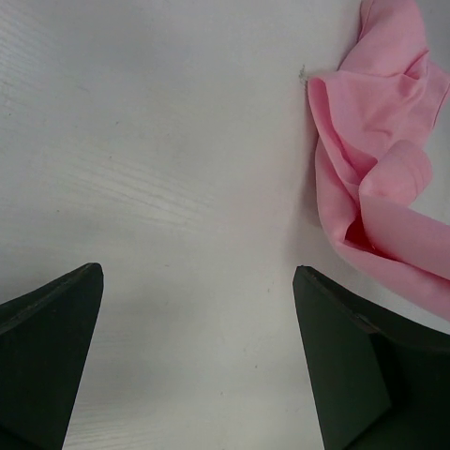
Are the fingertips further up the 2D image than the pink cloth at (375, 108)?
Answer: No
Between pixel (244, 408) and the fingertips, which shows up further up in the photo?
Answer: The fingertips
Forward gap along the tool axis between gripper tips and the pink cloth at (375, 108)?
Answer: Approx. 20.9 centimeters
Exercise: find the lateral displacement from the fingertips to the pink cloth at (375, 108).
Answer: Right by 15.2 centimeters
